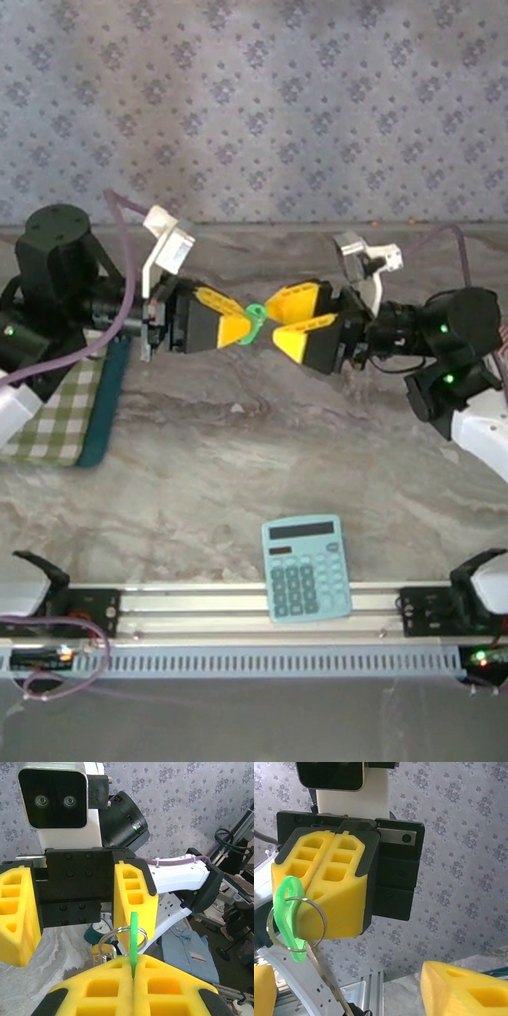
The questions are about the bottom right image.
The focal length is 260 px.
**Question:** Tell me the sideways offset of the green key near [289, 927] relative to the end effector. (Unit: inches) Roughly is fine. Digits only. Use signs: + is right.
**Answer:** -1

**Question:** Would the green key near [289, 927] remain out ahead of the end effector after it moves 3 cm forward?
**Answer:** no

